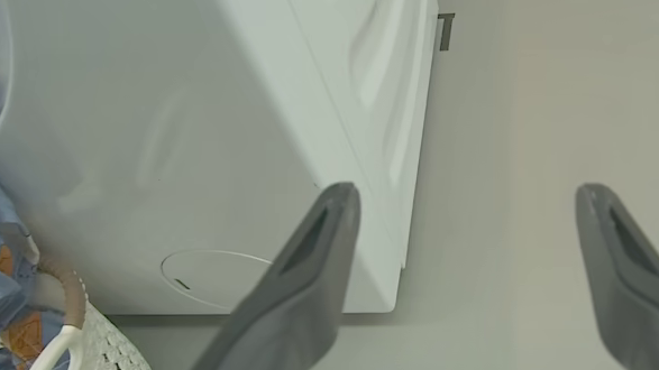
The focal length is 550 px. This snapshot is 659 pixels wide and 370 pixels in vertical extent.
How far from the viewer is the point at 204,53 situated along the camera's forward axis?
0.862ft

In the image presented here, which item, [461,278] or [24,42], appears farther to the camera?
[461,278]

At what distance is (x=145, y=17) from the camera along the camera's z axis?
9.93 inches

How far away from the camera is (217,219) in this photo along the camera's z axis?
371 millimetres

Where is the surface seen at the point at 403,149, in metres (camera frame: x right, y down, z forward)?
(0.065, -0.034, 0.518)

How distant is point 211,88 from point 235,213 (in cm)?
10.7

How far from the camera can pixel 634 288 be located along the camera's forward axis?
0.258 feet

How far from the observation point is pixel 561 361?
0.41 m

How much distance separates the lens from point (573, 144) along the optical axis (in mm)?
555

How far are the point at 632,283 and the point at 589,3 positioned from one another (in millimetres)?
748

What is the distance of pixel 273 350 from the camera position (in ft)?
0.25

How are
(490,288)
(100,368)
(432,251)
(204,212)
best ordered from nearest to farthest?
(204,212) < (100,368) < (490,288) < (432,251)

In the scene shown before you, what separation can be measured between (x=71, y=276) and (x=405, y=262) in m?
0.25

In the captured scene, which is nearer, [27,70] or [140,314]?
[27,70]

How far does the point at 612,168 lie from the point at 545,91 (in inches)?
5.68

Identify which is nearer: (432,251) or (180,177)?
(180,177)

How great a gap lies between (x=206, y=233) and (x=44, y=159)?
9.9 cm

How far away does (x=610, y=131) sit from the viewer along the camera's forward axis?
550 mm

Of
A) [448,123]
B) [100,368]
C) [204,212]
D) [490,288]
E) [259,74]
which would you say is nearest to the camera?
[259,74]

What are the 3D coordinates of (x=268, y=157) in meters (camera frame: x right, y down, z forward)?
(-0.034, -0.015, 0.314)

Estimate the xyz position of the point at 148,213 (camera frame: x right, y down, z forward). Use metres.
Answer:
(-0.114, 0.018, 0.378)

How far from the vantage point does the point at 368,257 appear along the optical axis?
1.311 ft

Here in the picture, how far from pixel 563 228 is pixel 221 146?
32.9 centimetres
